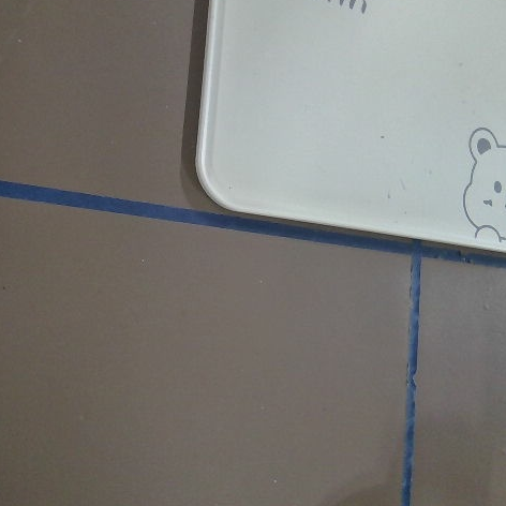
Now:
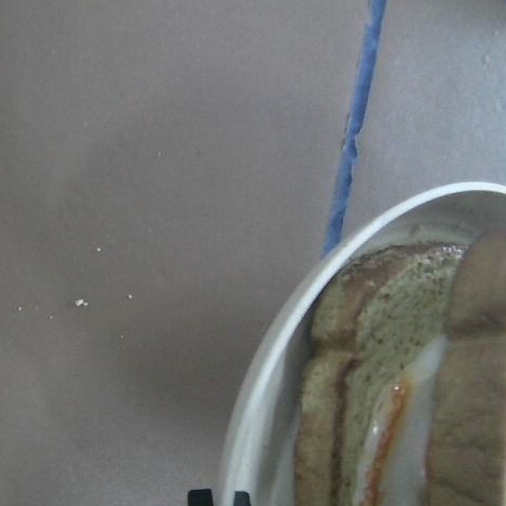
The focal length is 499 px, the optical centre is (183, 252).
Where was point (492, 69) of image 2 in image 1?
[490, 311]
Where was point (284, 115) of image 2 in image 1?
[370, 374]
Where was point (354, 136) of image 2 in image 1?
[412, 377]
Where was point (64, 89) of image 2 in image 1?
[249, 391]
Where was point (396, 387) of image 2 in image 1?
out of view
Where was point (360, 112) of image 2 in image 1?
[414, 360]
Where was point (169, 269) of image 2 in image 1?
[315, 487]
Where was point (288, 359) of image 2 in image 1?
out of view
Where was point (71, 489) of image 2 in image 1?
out of view
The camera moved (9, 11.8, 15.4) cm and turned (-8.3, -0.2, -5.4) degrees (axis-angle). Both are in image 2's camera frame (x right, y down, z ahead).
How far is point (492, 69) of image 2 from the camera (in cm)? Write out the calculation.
In image 1: (490, 311)
Lens distortion: small
Corrected for the turn = (490, 311) rotated by (8.3, 0.2, 5.4) degrees = (486, 267)
Disparity in y = 267 - 69 = 198 px
Pixels from centre = 267 - 252 = 15 px
Depth = (focal length * move down - pixels from centre * move ahead) / disparity = (499 * 11.8 - 15 * 15.4) / 198 = (5888.2 - 231) / 198 = 5657.2 / 198 = 28.6 cm
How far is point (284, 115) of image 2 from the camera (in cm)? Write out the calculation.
In image 1: (370, 374)
Lens distortion: small
Corrected for the turn = (370, 374) rotated by (8.3, 0.2, 5.4) degrees = (358, 316)
Disparity in y = 316 - 115 = 201 px
Pixels from centre = 316 - 252 = 64 px
Depth = (focal length * move down - pixels from centre * move ahead) / disparity = (499 * 11.8 - 64 * 15.4) / 201 = (5888.2 - 985.6) / 201 = 4902.6 / 201 = 24.4 cm
